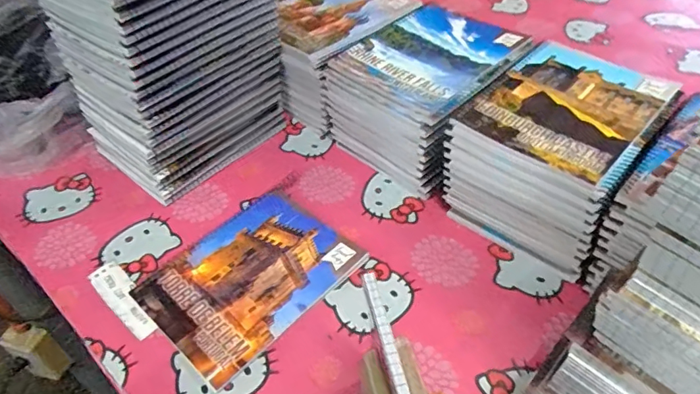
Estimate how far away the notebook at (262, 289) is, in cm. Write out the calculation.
Edge pixels: (173, 344), (317, 218)
Real span ≈ 19.6 cm
Span in the image = √((317 - 173)² + (344 - 218)²) = 191 px
Focal length ≈ 490 px
Depth = focal length · real span / span in the image = 490 · 19.6 / 191 = 50.3 cm
